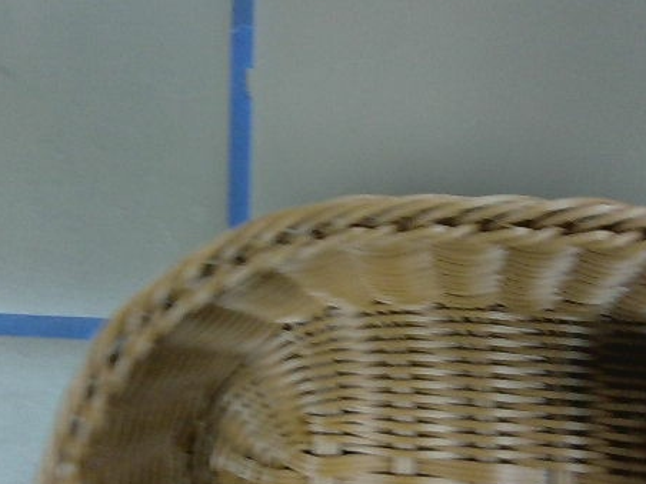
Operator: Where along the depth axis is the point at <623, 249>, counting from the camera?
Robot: The point at <623, 249> appears at a camera distance of 8 inches.
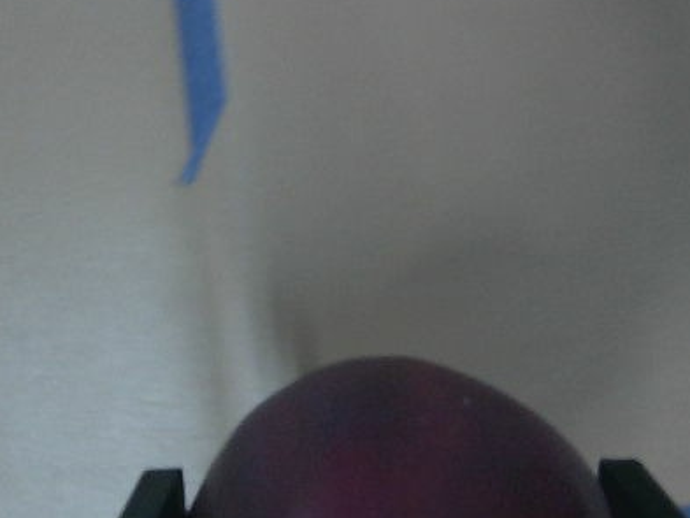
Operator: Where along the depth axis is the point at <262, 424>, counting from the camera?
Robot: The point at <262, 424> appears at a camera distance of 6 inches.
